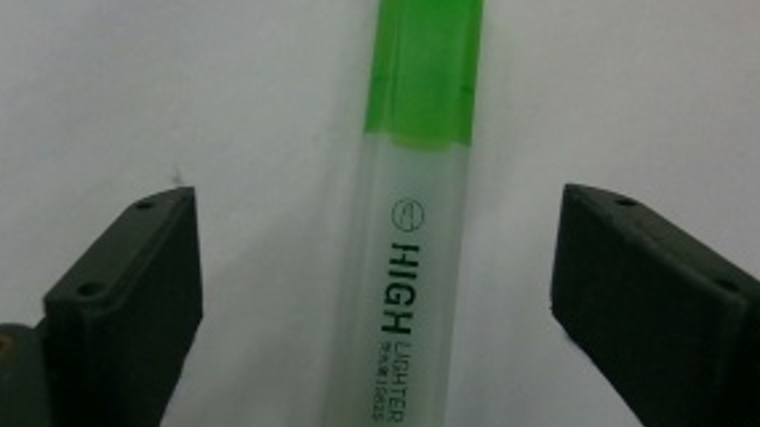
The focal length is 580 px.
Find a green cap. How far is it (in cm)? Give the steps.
Position in the image: (425, 57)
Edge pixels: (374, 52), (475, 64)
Span in the image = sqrt((475 - 374)^2 + (64 - 52)^2) = 102 px
Real span ≈ 2.3 cm
Depth = focal length * real span / span in the image = 580 * 2.3 / 102 = 13.1 cm
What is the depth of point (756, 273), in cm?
13.9
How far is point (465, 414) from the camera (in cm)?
13.3
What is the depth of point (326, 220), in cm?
13.7
